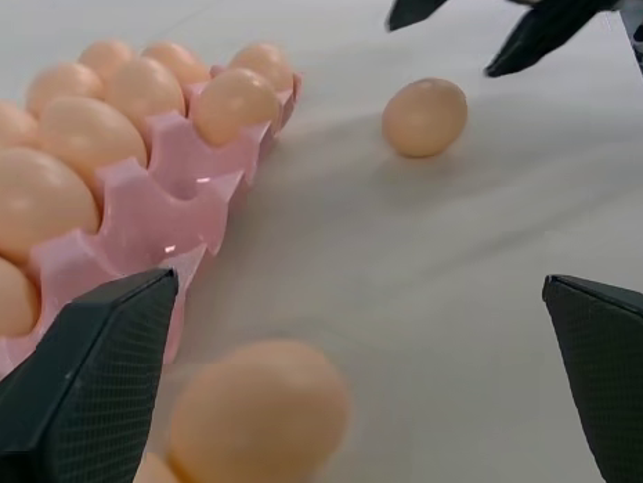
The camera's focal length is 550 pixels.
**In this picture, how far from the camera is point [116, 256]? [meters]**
I'd estimate 0.196 meters.

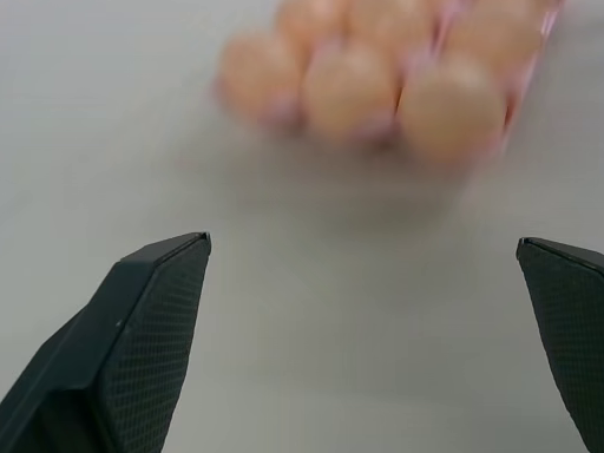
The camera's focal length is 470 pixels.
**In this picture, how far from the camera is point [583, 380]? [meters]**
I'd estimate 0.075 meters.

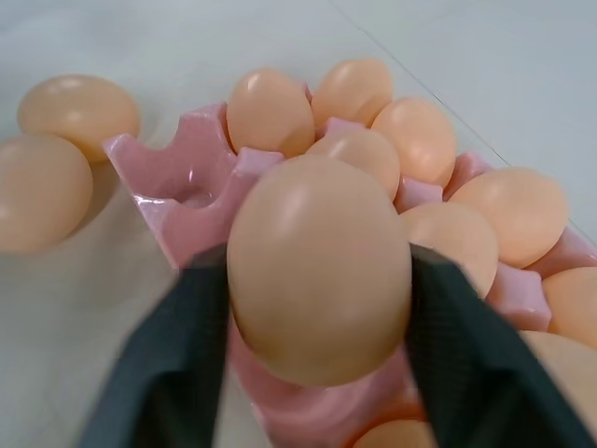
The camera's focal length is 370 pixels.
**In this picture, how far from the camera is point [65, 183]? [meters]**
I'd estimate 0.138 meters.

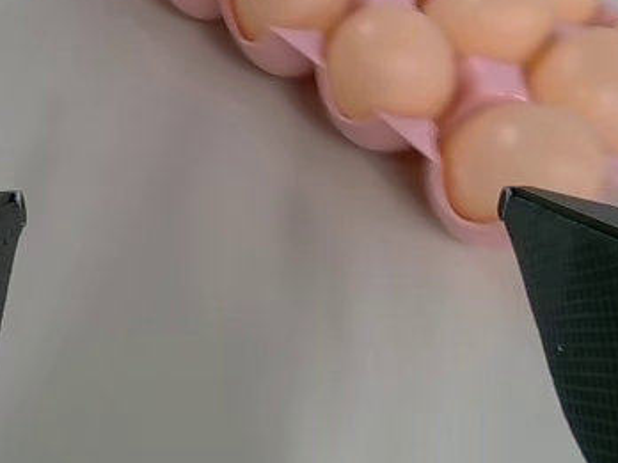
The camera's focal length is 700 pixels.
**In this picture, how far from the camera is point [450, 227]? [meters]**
I'd estimate 0.213 meters.

